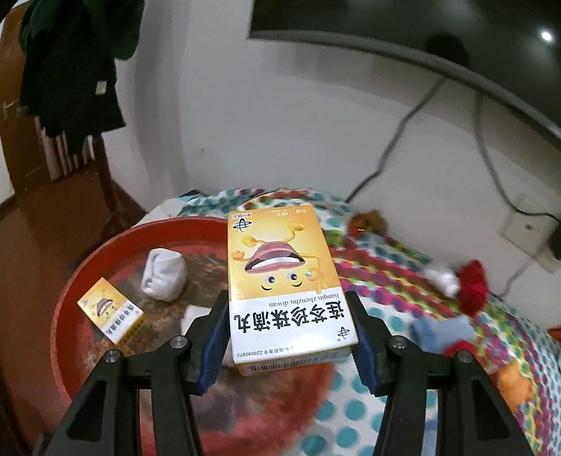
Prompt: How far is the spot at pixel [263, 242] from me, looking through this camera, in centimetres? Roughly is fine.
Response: Close to 12 centimetres.

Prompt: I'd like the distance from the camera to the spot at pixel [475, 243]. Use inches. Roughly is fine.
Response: 13 inches, roughly.

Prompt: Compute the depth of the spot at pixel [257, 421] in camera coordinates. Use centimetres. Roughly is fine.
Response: It's about 17 centimetres away.

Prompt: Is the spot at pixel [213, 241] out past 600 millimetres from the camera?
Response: no

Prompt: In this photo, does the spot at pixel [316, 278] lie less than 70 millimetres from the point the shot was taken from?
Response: no

